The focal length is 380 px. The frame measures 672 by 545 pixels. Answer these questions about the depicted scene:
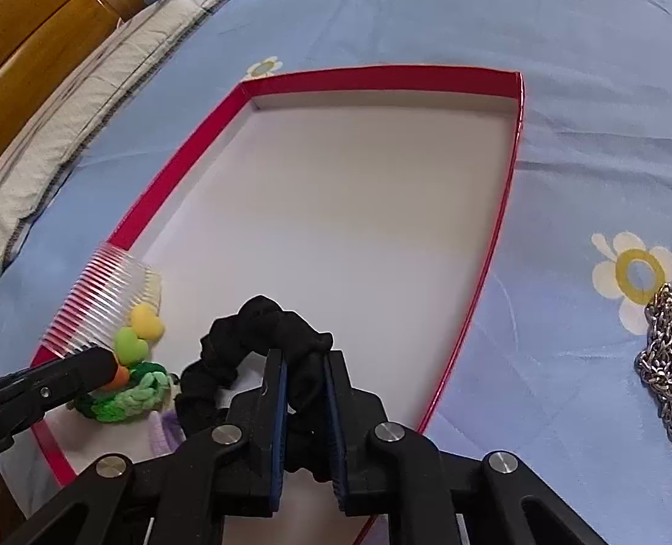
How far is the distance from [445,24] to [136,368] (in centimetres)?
33.0

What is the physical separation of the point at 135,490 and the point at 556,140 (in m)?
0.222

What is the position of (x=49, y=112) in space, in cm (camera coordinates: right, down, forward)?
(-53.8, -30.8, 51.8)

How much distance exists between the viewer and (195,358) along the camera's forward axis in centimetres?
17.3

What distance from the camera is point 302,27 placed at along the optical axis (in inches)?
13.48

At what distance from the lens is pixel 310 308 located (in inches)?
6.60

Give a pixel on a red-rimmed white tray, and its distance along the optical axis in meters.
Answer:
(387, 79), 0.214 meters

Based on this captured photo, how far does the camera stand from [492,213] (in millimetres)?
160

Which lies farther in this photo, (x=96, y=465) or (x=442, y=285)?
(x=442, y=285)

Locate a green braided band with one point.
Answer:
[123, 397]

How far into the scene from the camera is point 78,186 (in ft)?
1.196

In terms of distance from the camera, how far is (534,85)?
0.189 meters

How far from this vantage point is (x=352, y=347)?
15.1 cm

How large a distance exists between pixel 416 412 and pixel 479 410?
2.3 cm

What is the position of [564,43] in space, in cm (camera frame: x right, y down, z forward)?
(17.0, -16.1, 19.7)

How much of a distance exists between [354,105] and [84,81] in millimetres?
497

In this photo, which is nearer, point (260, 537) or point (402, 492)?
point (402, 492)

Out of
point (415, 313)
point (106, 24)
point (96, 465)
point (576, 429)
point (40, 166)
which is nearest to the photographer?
point (96, 465)

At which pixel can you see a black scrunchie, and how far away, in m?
[239, 339], 0.142 m

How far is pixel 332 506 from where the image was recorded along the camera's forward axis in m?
0.116
